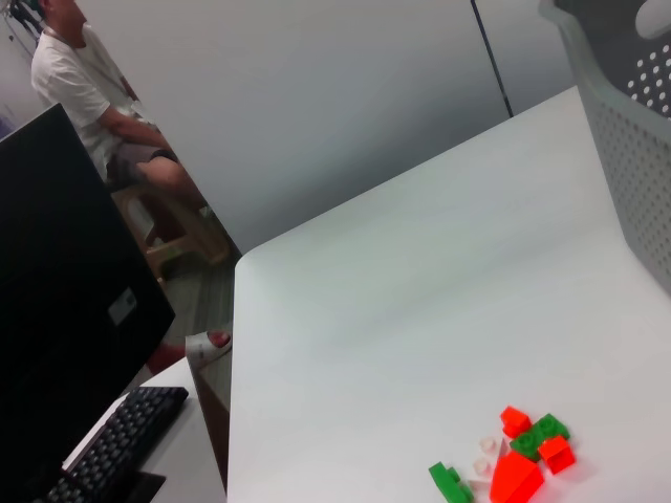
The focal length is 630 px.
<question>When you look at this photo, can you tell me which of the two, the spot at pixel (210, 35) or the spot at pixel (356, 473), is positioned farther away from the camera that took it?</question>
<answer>spot at pixel (210, 35)</answer>
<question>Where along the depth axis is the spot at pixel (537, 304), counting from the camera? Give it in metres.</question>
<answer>0.477</answer>
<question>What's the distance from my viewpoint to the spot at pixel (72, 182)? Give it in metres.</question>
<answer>0.813</answer>
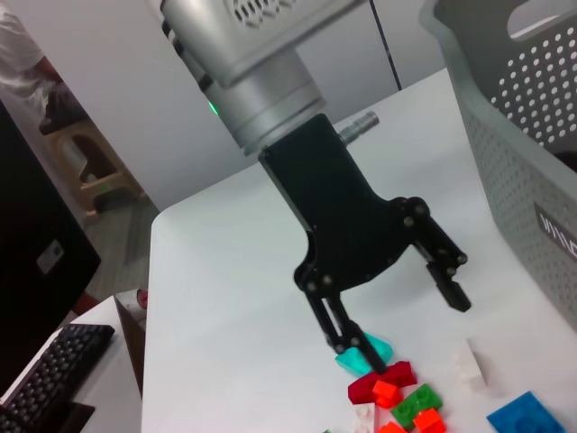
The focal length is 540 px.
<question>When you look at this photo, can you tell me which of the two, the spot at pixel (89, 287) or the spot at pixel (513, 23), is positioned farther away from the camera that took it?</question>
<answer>spot at pixel (89, 287)</answer>
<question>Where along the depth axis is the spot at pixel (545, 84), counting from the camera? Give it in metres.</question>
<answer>0.433</answer>
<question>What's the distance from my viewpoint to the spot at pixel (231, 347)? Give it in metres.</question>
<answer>0.485</answer>
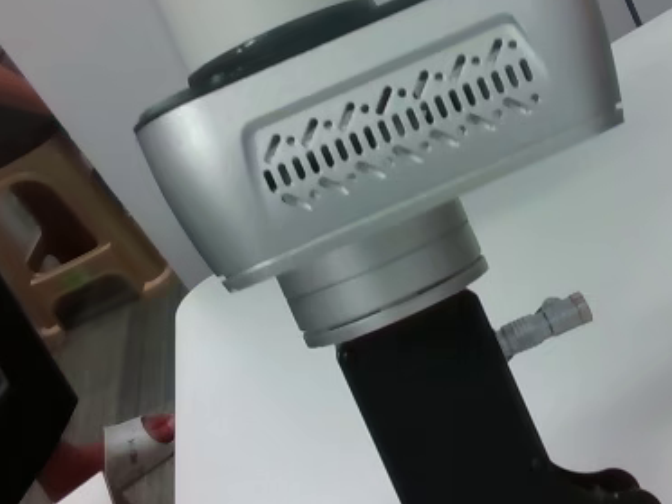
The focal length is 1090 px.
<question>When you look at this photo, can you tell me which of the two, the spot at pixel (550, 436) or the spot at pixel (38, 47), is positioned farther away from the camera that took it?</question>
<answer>spot at pixel (38, 47)</answer>
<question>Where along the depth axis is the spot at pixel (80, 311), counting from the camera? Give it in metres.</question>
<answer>2.690</answer>
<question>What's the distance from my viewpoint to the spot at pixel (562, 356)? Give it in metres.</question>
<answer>0.509</answer>
